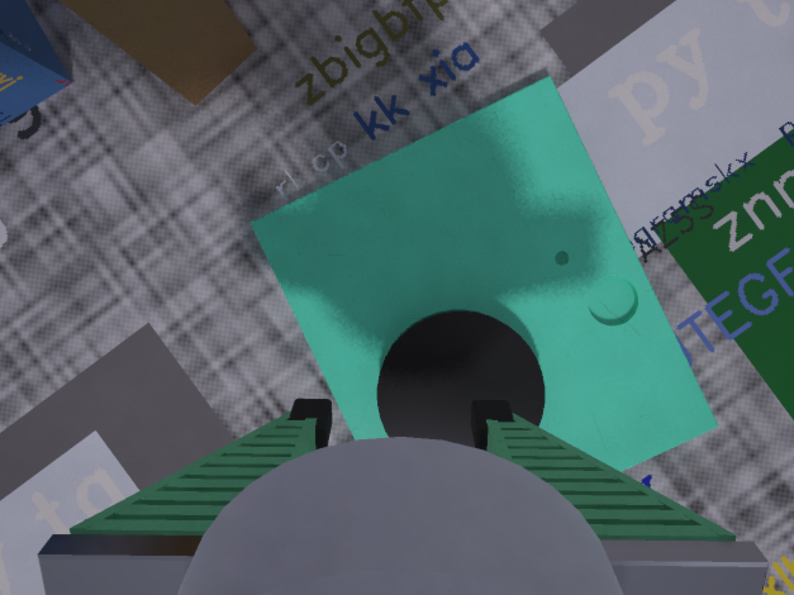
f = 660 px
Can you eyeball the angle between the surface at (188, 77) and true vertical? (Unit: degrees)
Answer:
0 deg
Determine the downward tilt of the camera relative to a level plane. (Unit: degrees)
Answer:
88 deg
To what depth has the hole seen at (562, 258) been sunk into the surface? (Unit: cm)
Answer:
0.3 centimetres
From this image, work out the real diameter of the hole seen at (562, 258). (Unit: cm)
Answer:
0.5 centimetres
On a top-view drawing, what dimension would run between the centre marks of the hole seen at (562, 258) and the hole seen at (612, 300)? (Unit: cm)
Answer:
2.2 centimetres
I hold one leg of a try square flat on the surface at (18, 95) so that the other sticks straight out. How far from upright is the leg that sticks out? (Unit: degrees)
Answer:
90 deg
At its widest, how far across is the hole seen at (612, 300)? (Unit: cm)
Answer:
1.7 centimetres
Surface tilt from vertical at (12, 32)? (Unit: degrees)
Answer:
0 deg
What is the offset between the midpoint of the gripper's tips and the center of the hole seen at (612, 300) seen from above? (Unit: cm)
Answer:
7.6 centimetres
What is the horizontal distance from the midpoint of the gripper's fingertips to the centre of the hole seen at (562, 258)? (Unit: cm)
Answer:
6.8 centimetres
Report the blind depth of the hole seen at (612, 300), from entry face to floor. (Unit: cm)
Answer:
0.4 centimetres
